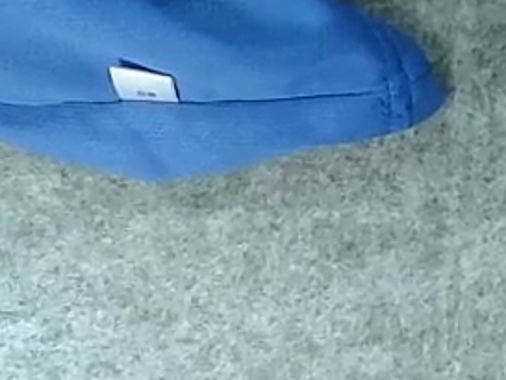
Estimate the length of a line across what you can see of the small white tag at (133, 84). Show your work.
Real size ~ 1.4 cm
Edges: (111, 83), (174, 86)
Size in pixels = sqrt((174 - 111)**2 + (86 - 83)**2) = 63 px
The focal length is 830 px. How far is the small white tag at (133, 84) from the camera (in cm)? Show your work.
Depth = focal length * real size / size in pixels = 830 * 1.4 / 63 = 18.4 cm
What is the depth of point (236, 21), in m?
0.19
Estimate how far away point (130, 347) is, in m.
0.24
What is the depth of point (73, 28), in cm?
17.7
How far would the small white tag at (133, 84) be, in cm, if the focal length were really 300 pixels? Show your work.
Depth = focal length * real size / size in pixels = 300 * 1.4 / 63 = 6.7 cm
